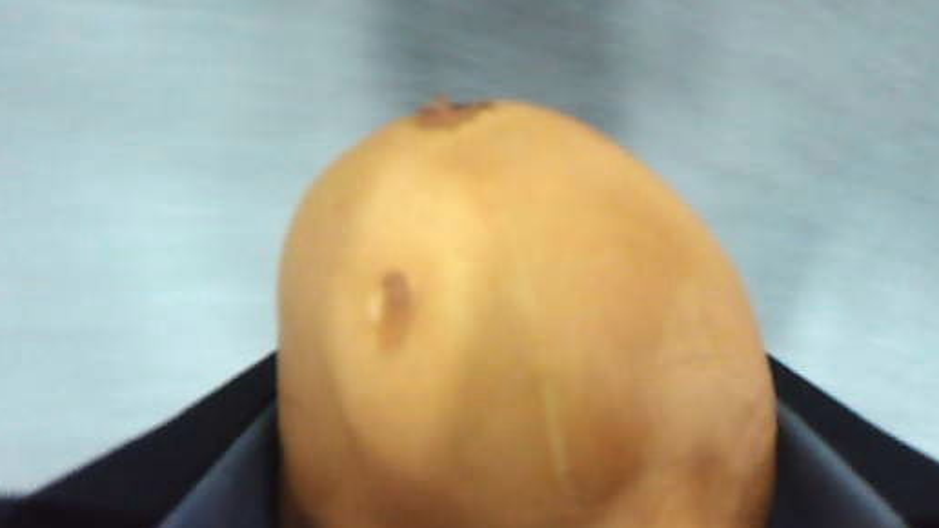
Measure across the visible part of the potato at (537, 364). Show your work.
True span ~ 5.5 cm
Edge pixels: (279, 364), (767, 364)
Apparent span = 767 - 279 = 488 px
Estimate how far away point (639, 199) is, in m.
0.09
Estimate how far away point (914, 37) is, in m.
0.14
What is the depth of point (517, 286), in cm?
7.6
